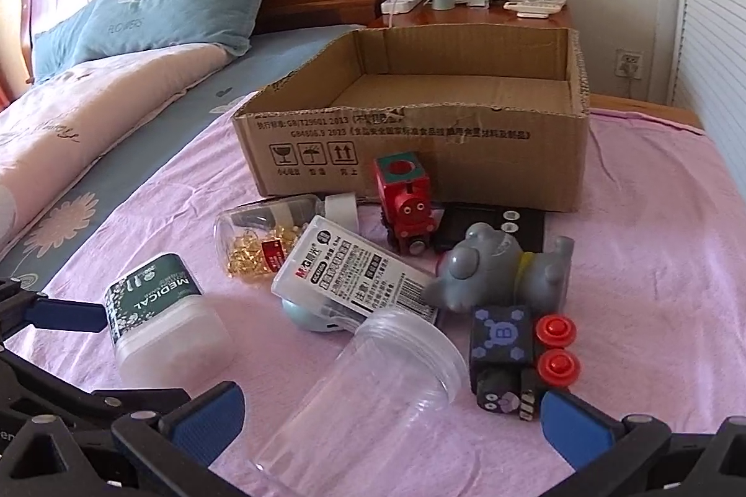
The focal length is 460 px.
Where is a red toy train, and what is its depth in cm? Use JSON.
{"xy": [404, 204], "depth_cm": 27.0}
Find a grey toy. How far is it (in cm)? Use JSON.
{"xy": [497, 269], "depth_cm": 22.6}
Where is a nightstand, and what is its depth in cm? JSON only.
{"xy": [472, 12], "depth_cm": 99.2}
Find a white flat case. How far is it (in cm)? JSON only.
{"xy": [348, 269], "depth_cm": 24.1}
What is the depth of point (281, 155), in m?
0.332
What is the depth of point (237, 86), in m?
0.850
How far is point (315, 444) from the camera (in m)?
0.211
